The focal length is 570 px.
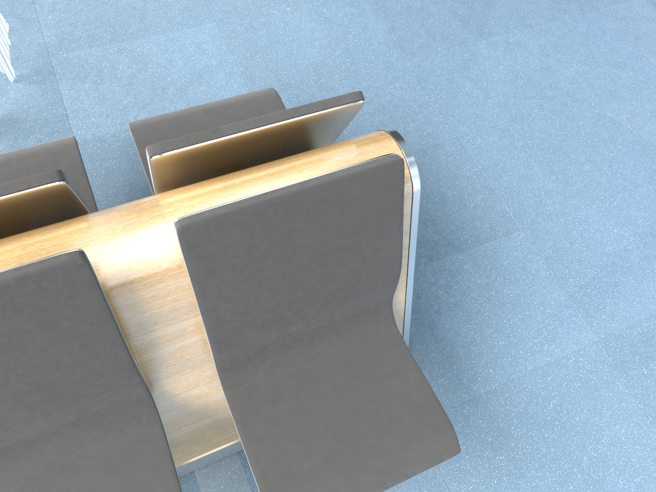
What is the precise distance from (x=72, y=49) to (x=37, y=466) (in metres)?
1.84

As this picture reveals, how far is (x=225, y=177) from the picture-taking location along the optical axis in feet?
4.17

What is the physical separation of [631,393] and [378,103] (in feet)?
4.89

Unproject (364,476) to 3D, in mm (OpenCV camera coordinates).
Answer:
(85, 543, 1335)

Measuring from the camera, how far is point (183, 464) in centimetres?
164

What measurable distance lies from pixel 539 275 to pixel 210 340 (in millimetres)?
1367

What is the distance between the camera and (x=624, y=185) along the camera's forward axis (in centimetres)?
239

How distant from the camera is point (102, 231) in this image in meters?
1.16

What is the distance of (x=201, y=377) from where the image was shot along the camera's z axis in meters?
1.44

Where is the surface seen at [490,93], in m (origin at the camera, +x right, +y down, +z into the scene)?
(0.74, -0.69, 2.58)

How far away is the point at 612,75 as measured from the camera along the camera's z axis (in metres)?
2.72

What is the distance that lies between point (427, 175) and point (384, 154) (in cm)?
102

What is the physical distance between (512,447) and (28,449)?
54.3 inches

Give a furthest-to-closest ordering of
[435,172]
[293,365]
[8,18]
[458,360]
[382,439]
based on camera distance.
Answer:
[8,18] → [435,172] → [458,360] → [293,365] → [382,439]

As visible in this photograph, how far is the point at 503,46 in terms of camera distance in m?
2.74

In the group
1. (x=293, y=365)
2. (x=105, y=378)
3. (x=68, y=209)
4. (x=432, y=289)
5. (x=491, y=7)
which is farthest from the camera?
(x=491, y=7)

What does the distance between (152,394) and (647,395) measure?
162 centimetres

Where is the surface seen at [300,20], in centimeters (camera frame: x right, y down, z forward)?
(-13, -107, 269)

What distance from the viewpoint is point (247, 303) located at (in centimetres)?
124

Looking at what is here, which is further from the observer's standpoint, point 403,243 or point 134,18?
point 134,18

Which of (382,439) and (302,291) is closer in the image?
(302,291)

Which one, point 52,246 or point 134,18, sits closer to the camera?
point 52,246

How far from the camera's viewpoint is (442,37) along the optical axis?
2731mm
